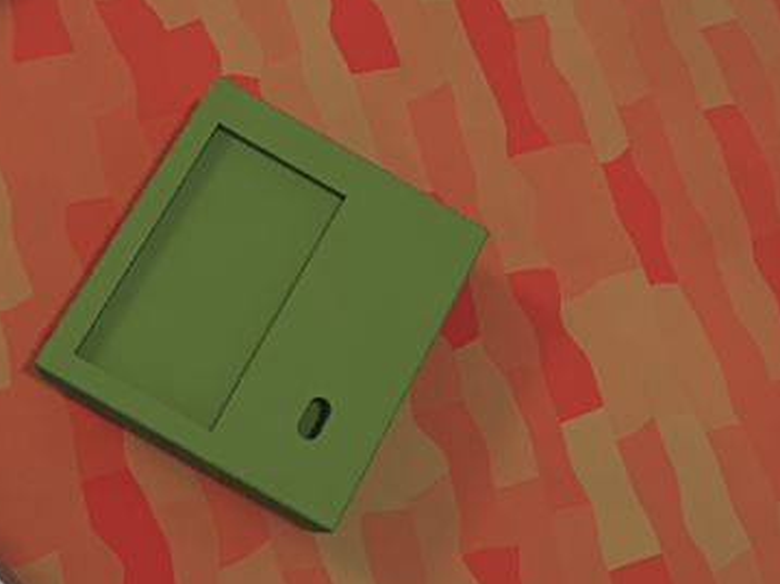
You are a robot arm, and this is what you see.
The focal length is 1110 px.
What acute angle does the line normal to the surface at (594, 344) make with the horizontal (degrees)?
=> 90
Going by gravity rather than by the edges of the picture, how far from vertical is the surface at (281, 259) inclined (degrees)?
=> 90
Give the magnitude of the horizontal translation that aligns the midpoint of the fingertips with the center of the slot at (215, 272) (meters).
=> 0.073
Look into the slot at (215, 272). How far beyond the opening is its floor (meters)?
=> 0.003
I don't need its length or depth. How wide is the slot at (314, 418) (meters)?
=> 0.005
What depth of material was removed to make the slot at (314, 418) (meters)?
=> 0.008
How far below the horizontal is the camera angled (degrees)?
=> 73
